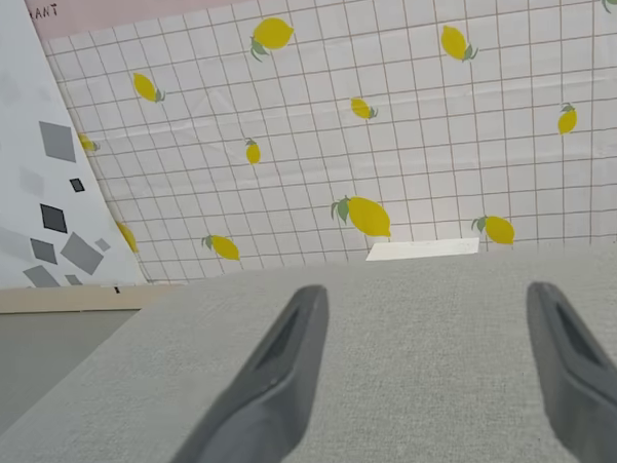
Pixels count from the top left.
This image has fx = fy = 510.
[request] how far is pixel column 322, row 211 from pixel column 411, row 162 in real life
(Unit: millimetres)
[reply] ~213 millimetres
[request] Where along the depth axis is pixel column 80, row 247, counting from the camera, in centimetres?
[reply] ~130.9 centimetres
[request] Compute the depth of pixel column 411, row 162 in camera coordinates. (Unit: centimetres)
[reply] ~92.9 centimetres
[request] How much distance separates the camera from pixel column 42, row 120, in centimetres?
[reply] ~116.4 centimetres
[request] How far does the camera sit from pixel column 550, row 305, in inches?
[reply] ~3.7 inches
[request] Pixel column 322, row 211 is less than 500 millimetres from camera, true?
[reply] no
